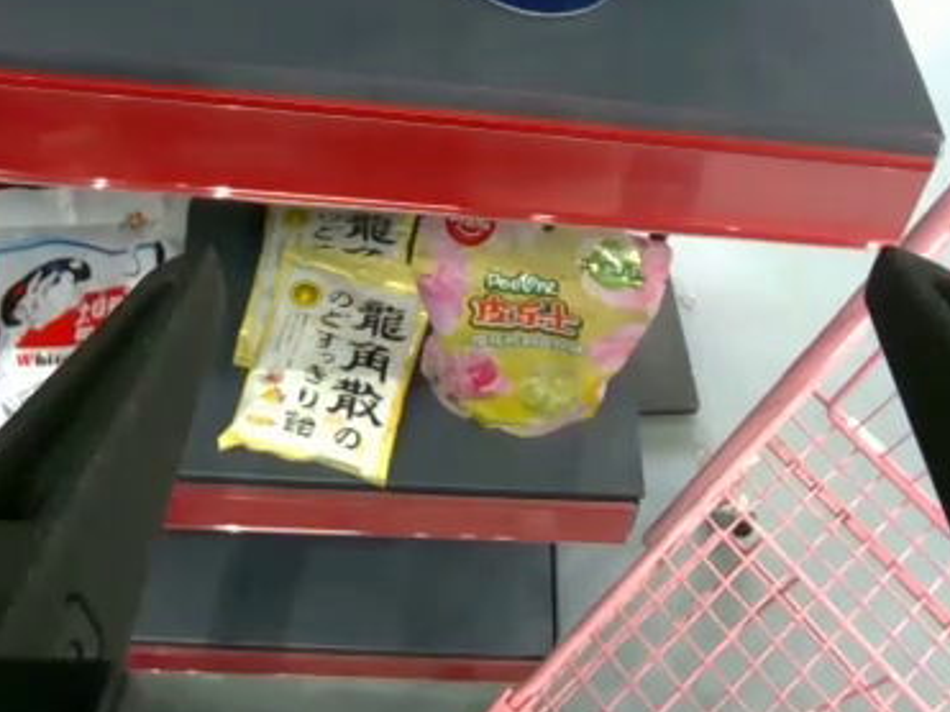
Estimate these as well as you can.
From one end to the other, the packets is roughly 17.1 centimeters.
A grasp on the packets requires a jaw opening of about 12.0 centimeters.
